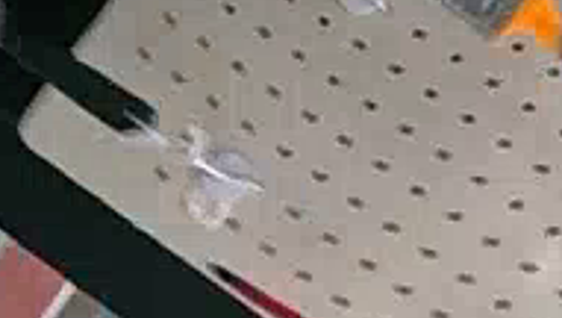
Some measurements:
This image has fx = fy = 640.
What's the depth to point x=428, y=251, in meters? 0.404 meters
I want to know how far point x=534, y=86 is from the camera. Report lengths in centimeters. 40.5 centimeters
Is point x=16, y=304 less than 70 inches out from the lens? no
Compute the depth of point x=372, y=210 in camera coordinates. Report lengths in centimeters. 41.2 centimeters
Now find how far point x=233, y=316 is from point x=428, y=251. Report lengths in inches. 5.8 inches
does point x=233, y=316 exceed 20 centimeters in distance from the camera yes
